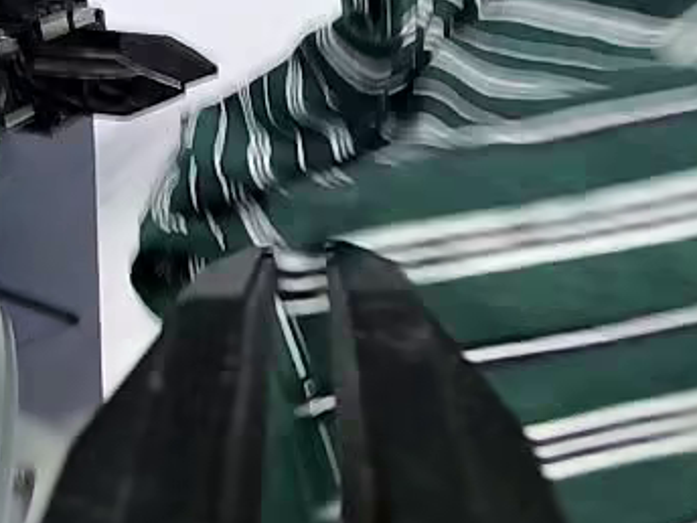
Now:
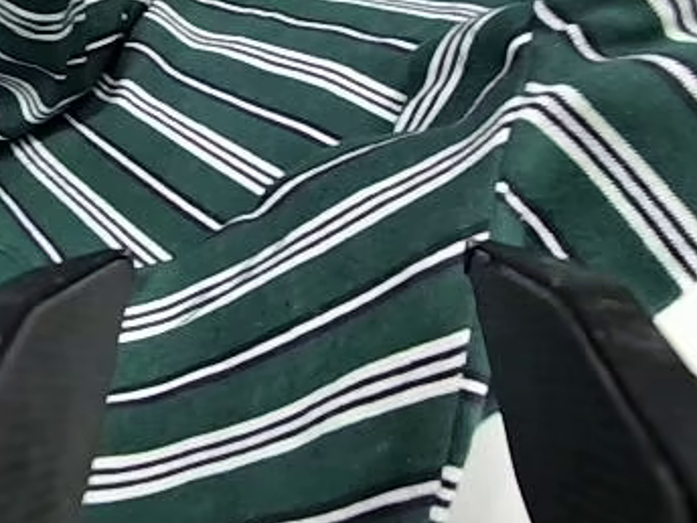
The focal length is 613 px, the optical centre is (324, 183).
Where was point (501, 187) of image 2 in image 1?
moved
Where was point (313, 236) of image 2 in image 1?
moved
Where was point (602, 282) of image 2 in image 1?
on the gripper
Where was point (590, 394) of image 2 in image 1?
on the gripper
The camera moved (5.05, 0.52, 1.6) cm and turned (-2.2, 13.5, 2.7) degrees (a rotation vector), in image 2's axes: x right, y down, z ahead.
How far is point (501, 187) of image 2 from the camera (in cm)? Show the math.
Same point in image 1: it moved, so can't triangulate
Estimated depth ~ 12.7 cm
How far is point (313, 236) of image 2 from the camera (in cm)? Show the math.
Same point in image 1: it moved, so can't triangulate
Estimated depth ~ 14.8 cm
